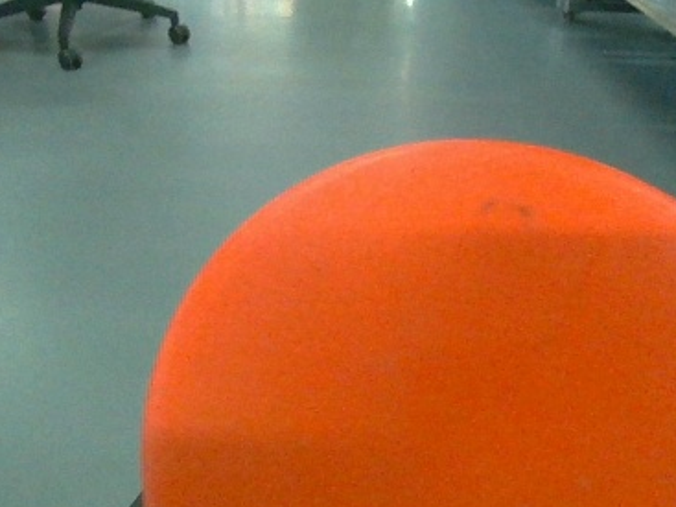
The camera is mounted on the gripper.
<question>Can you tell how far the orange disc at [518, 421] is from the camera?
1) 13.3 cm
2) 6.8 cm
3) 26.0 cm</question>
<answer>2</answer>
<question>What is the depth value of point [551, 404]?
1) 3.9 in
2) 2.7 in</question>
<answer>2</answer>
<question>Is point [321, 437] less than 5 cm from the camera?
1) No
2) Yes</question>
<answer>1</answer>
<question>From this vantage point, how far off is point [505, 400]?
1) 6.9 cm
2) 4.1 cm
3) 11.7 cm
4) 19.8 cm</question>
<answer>1</answer>
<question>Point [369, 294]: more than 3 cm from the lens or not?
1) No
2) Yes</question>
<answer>2</answer>
